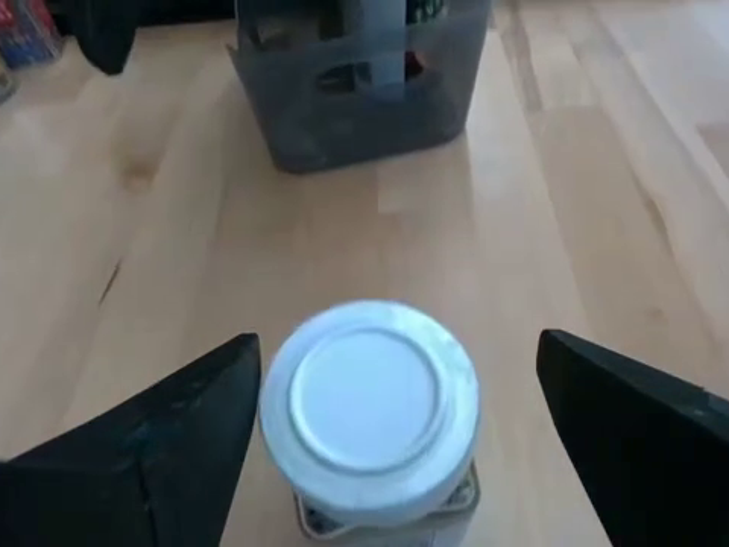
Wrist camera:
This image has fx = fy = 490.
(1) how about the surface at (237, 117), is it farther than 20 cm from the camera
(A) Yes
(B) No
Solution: A
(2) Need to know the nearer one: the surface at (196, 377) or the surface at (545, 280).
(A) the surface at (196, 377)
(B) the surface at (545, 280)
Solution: A
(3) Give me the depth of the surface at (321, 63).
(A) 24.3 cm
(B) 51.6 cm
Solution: A
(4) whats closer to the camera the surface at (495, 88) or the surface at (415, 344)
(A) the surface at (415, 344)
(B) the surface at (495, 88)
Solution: A
